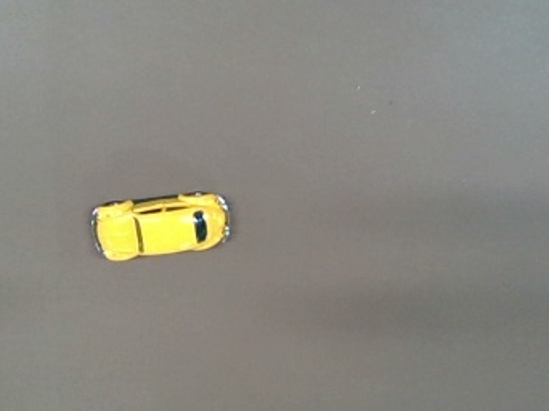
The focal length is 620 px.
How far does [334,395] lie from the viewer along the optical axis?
0.567 meters

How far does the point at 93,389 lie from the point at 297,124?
29.7 centimetres

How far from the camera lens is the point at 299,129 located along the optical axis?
514 millimetres

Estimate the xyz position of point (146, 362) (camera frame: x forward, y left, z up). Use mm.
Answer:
(545, 114, -140)

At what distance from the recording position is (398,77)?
1.684 ft

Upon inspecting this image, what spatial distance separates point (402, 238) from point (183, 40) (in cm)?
24.6

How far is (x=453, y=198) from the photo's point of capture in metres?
0.539

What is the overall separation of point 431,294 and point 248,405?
0.628 ft

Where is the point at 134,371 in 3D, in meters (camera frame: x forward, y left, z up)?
(0.545, 0.126, -0.149)

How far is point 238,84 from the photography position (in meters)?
0.502

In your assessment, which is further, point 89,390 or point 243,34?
point 89,390

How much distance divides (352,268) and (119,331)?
0.211m

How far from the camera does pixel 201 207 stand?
49.3 centimetres

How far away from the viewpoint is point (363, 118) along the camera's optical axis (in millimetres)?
517

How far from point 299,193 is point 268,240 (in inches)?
1.86

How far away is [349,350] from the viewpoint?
22.02 inches

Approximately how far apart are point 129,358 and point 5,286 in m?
0.125

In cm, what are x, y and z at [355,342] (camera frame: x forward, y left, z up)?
(55.8, -7.1, -12.2)

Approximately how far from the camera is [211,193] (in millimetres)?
516

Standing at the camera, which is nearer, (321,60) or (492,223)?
(321,60)

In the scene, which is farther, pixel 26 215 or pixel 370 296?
pixel 370 296
